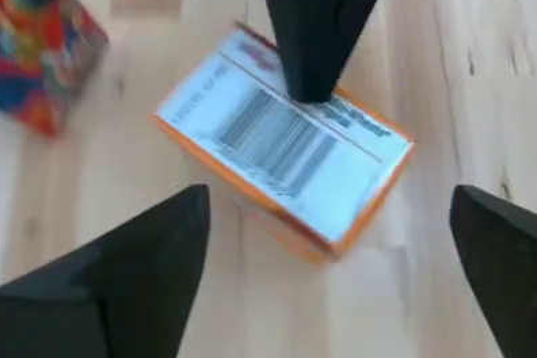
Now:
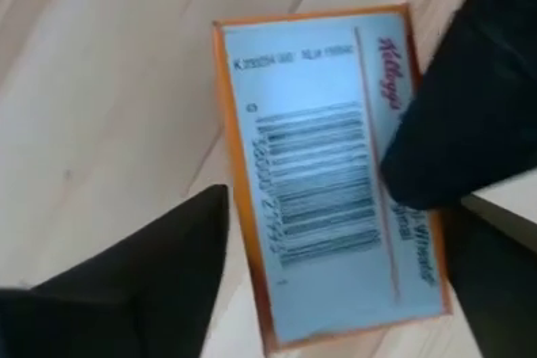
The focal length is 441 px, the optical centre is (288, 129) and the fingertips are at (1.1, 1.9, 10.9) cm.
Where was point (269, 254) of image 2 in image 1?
[279, 198]
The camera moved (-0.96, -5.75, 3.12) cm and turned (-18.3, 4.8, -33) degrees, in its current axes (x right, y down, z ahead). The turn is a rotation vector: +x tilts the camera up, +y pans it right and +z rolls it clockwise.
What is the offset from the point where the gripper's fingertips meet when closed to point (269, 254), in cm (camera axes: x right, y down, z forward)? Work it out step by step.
In image 1: (279, 198)
Lens distortion: small
With the camera's turn undone = (279, 198) rotated by (18.3, -4.8, 33) degrees = (247, 37)
Parallax in y = 37 − 254 = -217 px
Pixels from centre = 37 − 129 = -92 px
Depth = (focal length × move down − pixels from centre × move ahead) ÷ parallax = (441 × (-5.75) − (-92) × 3.12) ÷ (-217) = (-2535.75 − (-287.04)) ÷ (-217) = -2248.71 ÷ (-217) = 10.4 cm
Right of the camera = (x − centre x) × depth ÷ focal length = (269 − 288) × 10.4 ÷ 441 = -0.4 cm
Down from the camera = (y − centre y) × depth ÷ focal length = (254 − 129) × 10.4 ÷ 441 = 2.9 cm
From the fingertips = (right, down, depth) − fingertips = (-0.4, 2.9, 10.4) − (1.1, 1.9, 10.9) = (-1.5, 1.0, -0.5) cm
Would closing now pinch that exact spot? yes
